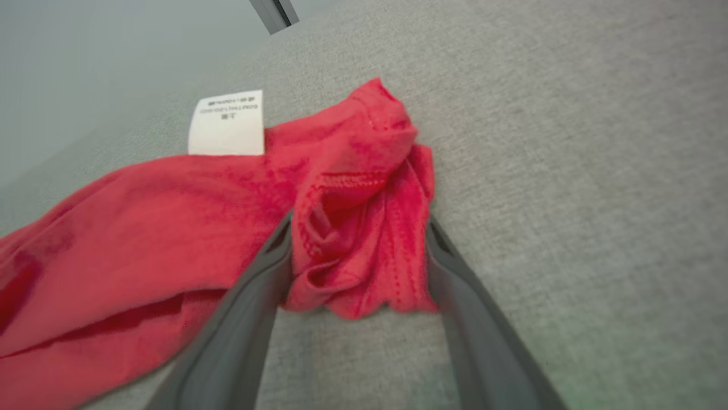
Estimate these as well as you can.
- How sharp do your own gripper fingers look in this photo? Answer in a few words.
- Blurry and out of focus.
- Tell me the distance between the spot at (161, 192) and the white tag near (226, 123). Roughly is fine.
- 36 millimeters
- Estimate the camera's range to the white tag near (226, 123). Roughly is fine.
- 114 millimeters
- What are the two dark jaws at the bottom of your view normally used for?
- They are used for gripping and holding objects.
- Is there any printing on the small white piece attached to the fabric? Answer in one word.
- Yes
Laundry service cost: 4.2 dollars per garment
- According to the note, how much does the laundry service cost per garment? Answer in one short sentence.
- The laundry service costs 4.2 dollars per garment.
